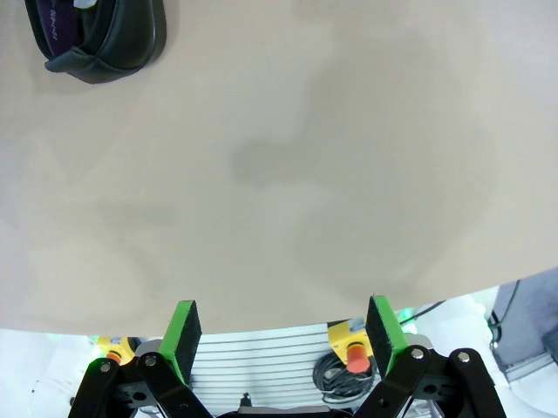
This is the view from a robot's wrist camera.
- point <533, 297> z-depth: 160.1 centimeters
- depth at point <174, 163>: 26.7 centimeters
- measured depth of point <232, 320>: 36.6 centimeters
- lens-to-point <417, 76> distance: 22.3 centimeters
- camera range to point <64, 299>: 37.0 centimeters
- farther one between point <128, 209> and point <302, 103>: Point <128, 209>
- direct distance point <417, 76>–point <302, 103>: 9.8 centimeters
